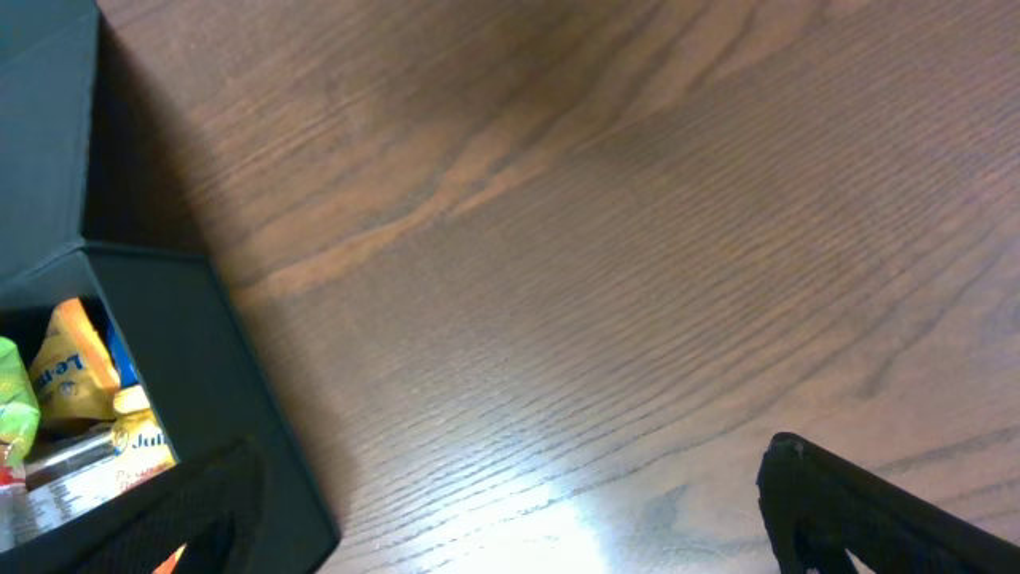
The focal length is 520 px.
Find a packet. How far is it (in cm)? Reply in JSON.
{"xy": [72, 372], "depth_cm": 25.5}
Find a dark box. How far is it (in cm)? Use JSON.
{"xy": [153, 287], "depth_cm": 24.7}
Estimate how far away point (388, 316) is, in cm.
28.7
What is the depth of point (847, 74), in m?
0.263
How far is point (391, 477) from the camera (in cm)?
28.6
